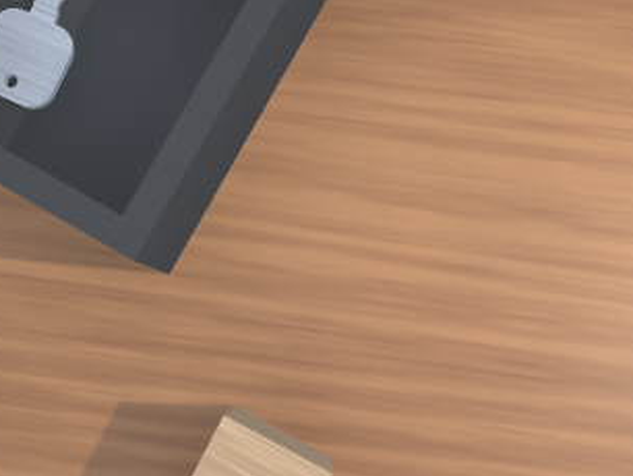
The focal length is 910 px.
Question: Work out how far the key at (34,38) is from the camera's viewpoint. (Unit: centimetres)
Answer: 26.5 cm

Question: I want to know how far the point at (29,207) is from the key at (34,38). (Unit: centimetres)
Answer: 5.0 cm

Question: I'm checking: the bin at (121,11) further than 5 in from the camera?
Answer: Yep

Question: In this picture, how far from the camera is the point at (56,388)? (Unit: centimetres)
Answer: 26.1 cm

